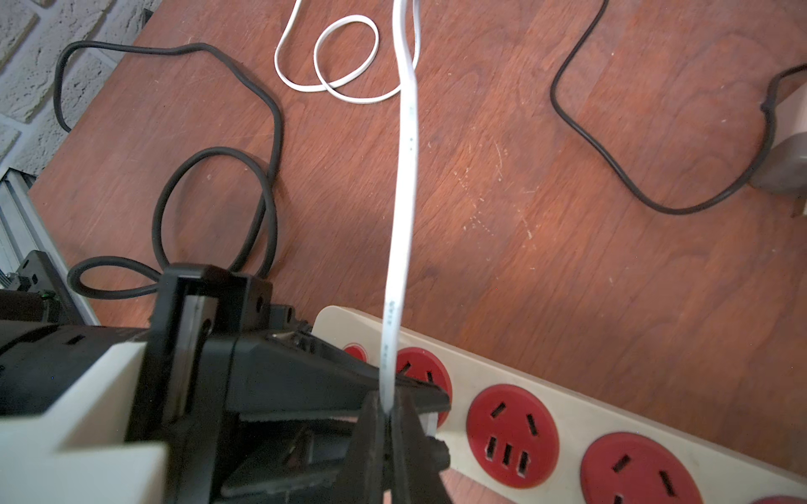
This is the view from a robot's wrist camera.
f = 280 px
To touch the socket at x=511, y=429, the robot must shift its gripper 0.050 m right, 0.028 m down and 0.012 m forward.
